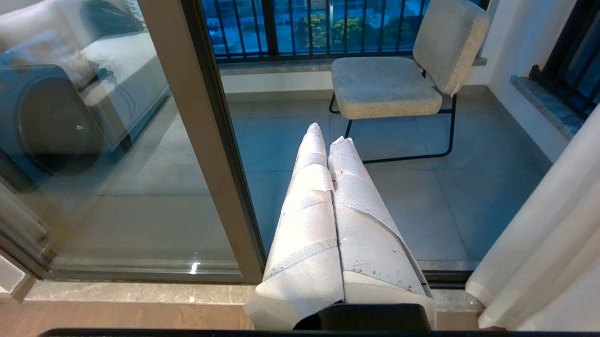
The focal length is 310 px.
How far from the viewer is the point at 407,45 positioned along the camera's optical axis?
1980mm

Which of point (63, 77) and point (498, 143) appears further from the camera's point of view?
point (498, 143)

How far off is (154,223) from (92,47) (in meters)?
0.572

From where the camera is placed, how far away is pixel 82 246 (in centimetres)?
112.6

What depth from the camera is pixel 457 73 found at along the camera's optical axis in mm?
1261

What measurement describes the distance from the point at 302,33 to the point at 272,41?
220 mm

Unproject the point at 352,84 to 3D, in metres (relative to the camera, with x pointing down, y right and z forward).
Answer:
(-0.456, 0.252, 1.510)

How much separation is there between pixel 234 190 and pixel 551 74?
147.7 centimetres

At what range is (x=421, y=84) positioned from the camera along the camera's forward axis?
56.09 inches

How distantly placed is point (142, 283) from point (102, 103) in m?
0.862

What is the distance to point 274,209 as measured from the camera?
1.422 metres

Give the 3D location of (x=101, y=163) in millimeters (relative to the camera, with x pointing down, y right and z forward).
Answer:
(-33, -535, 798)

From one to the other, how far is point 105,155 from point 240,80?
1482 mm

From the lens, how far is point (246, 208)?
2.780 ft

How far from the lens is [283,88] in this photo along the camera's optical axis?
6.987 ft

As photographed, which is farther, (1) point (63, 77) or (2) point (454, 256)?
(2) point (454, 256)

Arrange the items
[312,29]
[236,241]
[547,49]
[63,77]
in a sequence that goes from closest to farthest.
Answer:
1. [63,77]
2. [236,241]
3. [547,49]
4. [312,29]

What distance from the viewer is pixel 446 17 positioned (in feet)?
4.350

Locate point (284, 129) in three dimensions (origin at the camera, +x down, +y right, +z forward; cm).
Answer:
(-27.7, -10.7, 185.5)

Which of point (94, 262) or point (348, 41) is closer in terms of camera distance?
point (94, 262)

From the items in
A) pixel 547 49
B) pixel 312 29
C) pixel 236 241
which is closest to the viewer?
pixel 236 241

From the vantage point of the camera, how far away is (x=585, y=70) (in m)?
1.177

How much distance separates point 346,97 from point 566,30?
0.921m
